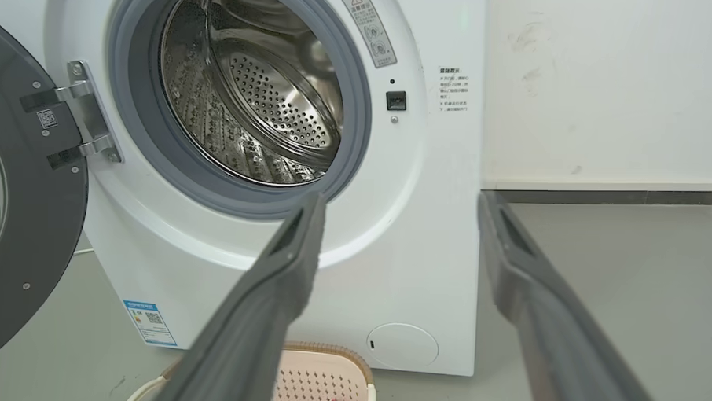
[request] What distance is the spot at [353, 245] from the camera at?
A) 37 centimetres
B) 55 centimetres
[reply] B) 55 centimetres
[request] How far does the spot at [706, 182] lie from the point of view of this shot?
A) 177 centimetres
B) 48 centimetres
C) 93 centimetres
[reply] C) 93 centimetres
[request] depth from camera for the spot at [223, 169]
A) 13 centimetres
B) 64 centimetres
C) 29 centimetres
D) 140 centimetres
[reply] B) 64 centimetres
